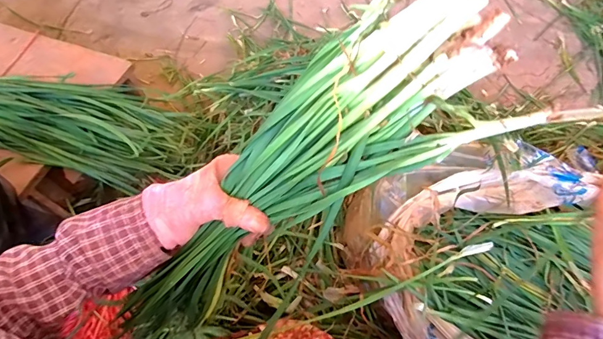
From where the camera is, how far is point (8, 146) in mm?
665

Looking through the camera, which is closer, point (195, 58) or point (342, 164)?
point (342, 164)

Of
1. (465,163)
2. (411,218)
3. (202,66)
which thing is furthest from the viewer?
(202,66)

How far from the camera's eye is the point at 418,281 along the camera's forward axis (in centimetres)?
49.9

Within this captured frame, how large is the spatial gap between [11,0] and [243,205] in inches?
55.66

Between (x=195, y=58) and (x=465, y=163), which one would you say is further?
(x=195, y=58)

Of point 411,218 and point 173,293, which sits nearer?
point 173,293

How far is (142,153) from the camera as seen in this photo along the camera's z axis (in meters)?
0.667

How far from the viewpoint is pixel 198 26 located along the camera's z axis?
117.8 centimetres

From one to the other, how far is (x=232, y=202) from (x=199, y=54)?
0.910 m

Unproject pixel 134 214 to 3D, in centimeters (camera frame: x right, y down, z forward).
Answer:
(-15.4, 4.1, 35.9)

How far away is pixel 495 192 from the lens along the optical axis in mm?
561

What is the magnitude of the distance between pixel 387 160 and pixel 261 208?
12.5 cm

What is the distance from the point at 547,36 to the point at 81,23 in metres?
1.455

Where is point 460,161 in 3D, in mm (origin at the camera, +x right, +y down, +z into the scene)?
(258, -13, 604)

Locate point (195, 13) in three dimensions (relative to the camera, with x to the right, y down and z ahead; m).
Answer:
(-0.336, -0.497, 1.209)

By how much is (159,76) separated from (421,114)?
0.958m

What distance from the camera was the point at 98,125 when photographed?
65.5cm

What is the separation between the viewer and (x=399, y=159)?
29.6 centimetres

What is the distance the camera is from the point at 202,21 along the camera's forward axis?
1.191 m

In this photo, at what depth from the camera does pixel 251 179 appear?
33.4cm

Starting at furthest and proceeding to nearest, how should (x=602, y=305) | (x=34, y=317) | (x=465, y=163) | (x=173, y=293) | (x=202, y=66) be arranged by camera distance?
(x=202, y=66)
(x=465, y=163)
(x=173, y=293)
(x=34, y=317)
(x=602, y=305)

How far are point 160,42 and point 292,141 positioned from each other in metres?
1.036
